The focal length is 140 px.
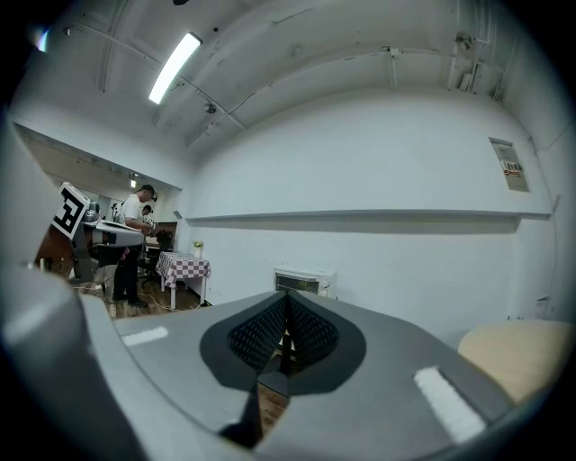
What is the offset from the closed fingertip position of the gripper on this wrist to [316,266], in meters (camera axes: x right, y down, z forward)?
(0.261, 0.316, 1.092)

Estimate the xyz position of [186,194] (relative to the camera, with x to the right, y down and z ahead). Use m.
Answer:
(-2.366, -0.754, 2.703)

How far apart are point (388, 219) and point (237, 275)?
1.80m

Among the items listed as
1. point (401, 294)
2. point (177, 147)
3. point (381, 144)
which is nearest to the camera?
point (401, 294)

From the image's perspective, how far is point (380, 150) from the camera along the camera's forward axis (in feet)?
3.06

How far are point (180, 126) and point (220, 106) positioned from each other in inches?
60.18

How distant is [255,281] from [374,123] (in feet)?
6.86

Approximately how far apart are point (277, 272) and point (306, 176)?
0.90 metres

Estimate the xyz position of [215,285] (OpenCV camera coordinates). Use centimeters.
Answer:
(-113.5, 92.8, 188.0)

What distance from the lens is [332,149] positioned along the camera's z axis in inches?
45.51

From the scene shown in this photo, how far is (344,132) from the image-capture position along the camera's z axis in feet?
3.69

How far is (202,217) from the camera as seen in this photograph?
2129 mm

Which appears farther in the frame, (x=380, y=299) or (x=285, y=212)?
(x=285, y=212)

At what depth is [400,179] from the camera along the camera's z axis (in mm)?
826

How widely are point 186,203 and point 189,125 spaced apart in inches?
67.33

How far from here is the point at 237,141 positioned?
2.08 metres

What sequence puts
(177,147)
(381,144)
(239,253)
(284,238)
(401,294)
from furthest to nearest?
(177,147) → (239,253) → (284,238) → (381,144) → (401,294)

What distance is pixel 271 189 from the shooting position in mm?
1430

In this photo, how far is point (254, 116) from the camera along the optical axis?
1792 mm

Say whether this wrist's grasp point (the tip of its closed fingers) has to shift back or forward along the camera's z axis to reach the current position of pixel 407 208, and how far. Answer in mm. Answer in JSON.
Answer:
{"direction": "forward", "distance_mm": 674}

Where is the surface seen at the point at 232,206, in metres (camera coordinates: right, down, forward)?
(-0.737, -0.262, 1.718)

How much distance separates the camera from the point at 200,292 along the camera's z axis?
2049mm

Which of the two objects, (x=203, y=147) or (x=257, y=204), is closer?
(x=257, y=204)

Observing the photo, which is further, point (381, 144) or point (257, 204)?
point (257, 204)

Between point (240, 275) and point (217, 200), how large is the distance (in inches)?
47.31

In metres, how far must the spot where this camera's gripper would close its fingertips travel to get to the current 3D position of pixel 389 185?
1.14

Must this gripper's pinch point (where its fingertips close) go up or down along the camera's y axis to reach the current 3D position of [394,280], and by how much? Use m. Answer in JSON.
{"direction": "down", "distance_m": 0.366}
